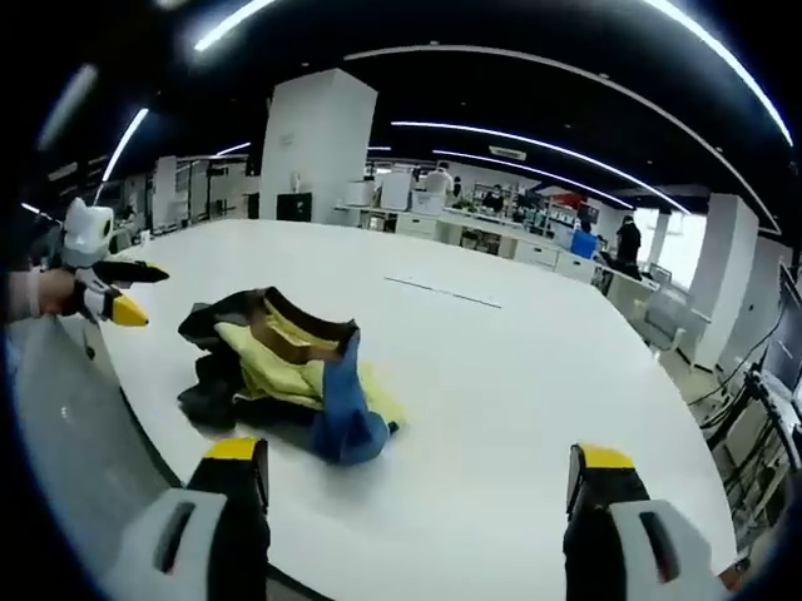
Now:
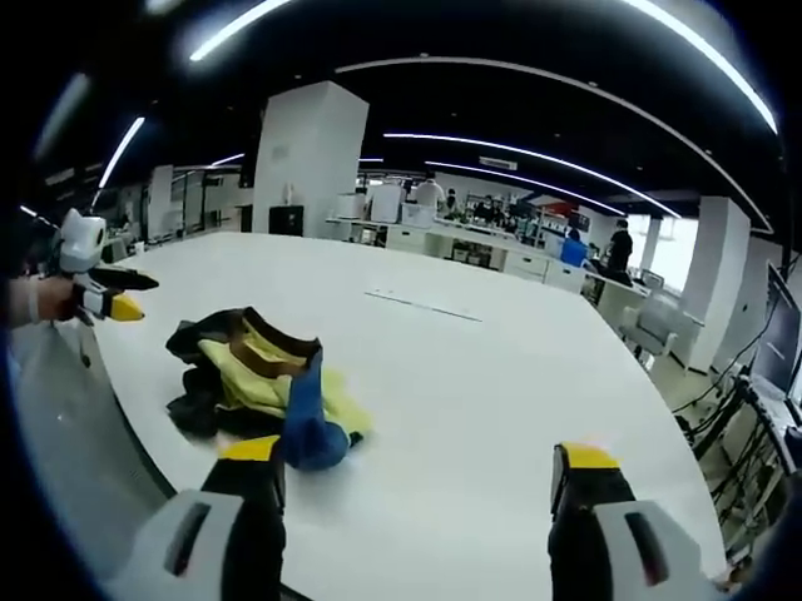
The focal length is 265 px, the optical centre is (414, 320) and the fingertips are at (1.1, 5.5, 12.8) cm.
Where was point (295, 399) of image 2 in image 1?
[330, 386]
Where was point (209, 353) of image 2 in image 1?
[228, 337]
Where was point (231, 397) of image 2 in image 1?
[252, 386]
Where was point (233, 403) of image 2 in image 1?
[255, 393]
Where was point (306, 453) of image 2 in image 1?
[349, 445]
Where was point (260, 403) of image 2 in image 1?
[287, 392]
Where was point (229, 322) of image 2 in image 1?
[249, 303]
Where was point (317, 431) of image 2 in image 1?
[362, 421]
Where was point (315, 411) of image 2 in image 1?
[356, 399]
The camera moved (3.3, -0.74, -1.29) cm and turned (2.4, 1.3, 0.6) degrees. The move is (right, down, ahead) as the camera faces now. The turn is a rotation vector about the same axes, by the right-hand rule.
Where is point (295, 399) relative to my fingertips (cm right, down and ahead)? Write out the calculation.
In image 1: (330, 386)
Lens distortion: too large to triangulate
Depth by eye ≈ 19.0 cm
Right of the camera ≈ -9.6 cm
Down from the camera ≈ 6.3 cm
From the fingertips = (right, down, depth) - fingertips = (-9.6, 6.3, 19.0) - (1.1, 5.5, 12.8) = (-10.7, 0.8, 6.2) cm
Between the fingers? no
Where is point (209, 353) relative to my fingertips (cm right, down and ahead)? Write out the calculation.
In image 1: (228, 337)
Lens distortion: too large to triangulate
Depth by eye ≈ 22.0 cm
Right of the camera ≈ -22.0 cm
Down from the camera ≈ 3.5 cm
From the fingertips = (right, down, depth) - fingertips = (-22.0, 3.5, 22.0) - (1.1, 5.5, 12.8) = (-23.1, -2.0, 9.2) cm
Between the fingers? no
